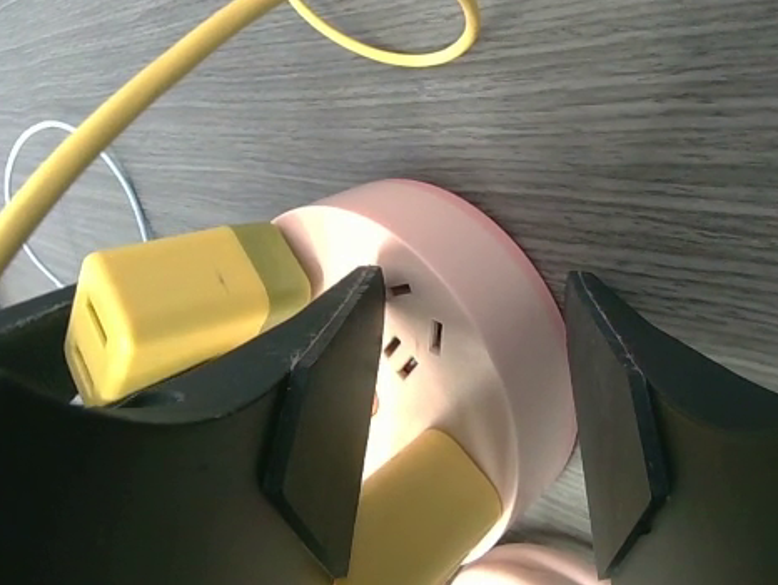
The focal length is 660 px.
<question>Suppose someone rolled the yellow charger block at (162,305) directly at the socket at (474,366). Would it head toward the left or right of the photo? Answer in JSON.</question>
<answer>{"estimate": "right"}</answer>
<question>If a crop box centered on the socket were slid until it was centered on the yellow charger block at (162,305), would it slide left or right? Answer in JSON.</question>
<answer>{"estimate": "left"}</answer>
